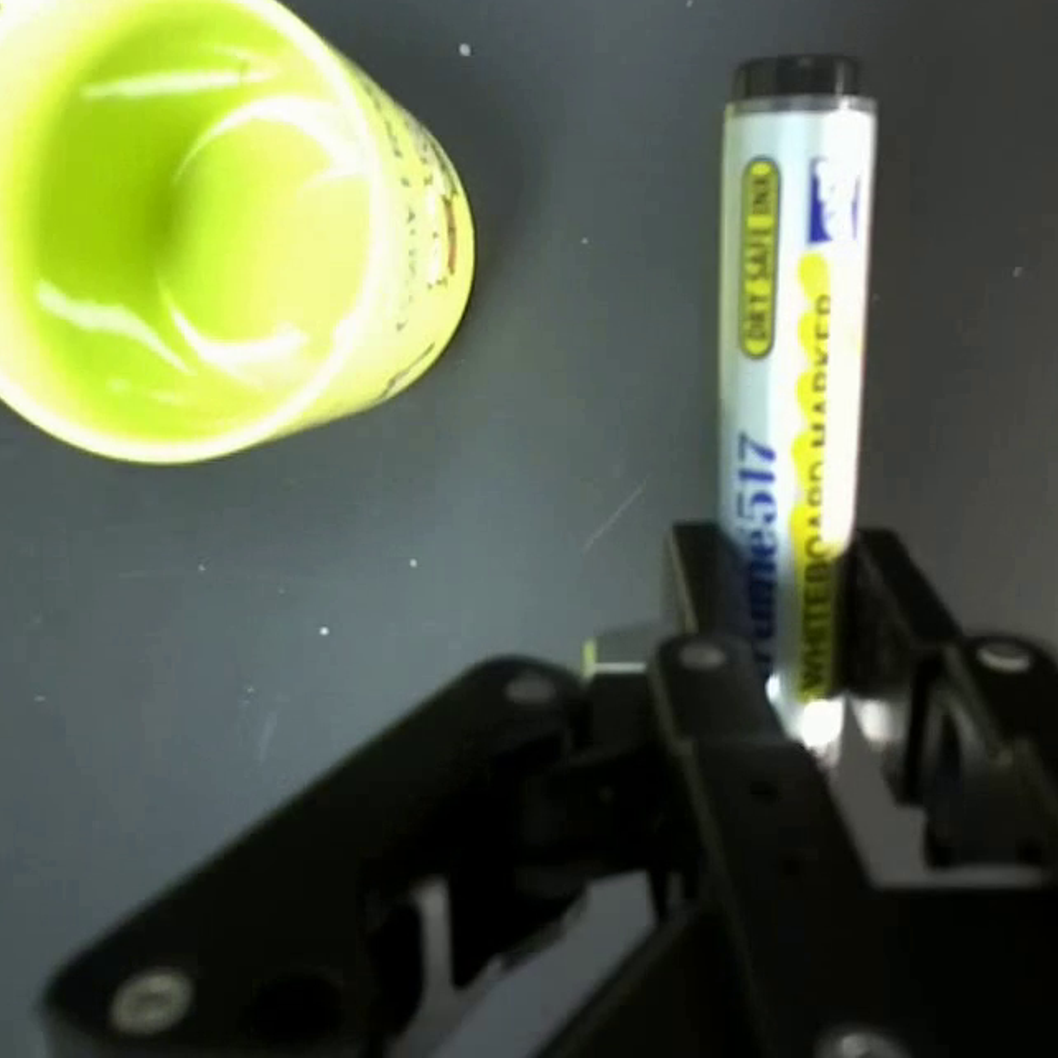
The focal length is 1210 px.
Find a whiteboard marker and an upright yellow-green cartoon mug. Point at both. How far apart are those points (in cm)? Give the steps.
Whiteboard marker: pixel (800, 302), depth ~ 15.4 cm
Upright yellow-green cartoon mug: pixel (195, 216), depth ~ 29.8 cm
Difference in the image plane ~ 12.9 cm
Depth difference = 29.8 - 15.4 = 14.4 cm
Distance = sqrt(difference in the image plane**2 + depth difference**2) = sqrt(12.9**2 + 14.4**2) = 19.3 cm
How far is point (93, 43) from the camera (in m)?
0.23
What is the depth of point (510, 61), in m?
0.30
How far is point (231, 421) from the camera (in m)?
0.24
